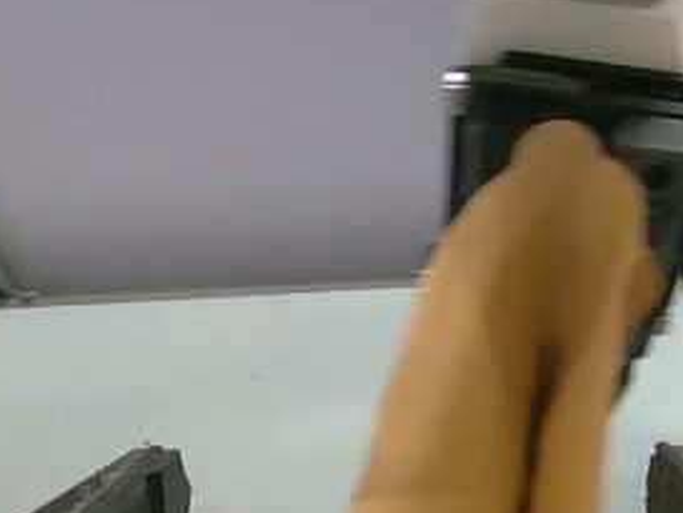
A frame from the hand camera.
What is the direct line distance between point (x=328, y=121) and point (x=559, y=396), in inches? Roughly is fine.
Best guess: 28in.
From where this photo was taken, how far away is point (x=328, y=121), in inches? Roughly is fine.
Approximately 35in.
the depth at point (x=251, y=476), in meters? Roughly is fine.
Maybe 0.78m.
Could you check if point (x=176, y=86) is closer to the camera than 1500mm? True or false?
true
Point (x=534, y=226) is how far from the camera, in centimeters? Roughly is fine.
Around 21cm.
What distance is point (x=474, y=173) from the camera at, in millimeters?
It's about 249mm away.
